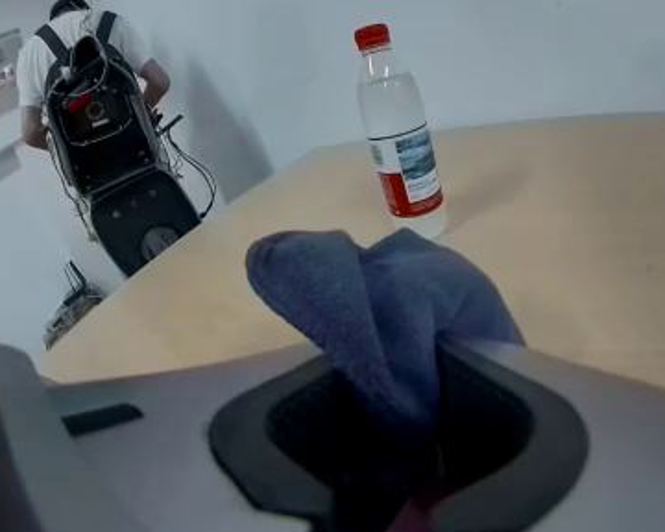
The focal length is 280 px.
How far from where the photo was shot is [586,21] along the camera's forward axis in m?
0.269

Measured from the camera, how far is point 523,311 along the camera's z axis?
18.7 cm

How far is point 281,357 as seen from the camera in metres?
0.090

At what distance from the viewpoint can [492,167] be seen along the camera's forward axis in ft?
1.209

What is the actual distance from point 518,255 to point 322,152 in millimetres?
702

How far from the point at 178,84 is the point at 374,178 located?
123.0cm

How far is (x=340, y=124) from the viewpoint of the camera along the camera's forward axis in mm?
773

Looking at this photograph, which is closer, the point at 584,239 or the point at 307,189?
the point at 584,239

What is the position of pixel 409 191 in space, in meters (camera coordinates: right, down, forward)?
(0.075, -0.073, 0.260)

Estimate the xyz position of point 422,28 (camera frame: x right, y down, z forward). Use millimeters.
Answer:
(186, -555, 479)

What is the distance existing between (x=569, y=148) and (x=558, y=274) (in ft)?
0.989

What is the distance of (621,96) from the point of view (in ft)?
1.044

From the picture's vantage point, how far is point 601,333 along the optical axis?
0.461 ft

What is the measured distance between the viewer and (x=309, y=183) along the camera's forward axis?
60.3cm

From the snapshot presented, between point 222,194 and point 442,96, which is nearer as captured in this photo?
point 442,96

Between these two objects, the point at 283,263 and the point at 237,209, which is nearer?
the point at 283,263

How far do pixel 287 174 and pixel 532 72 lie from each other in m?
0.669
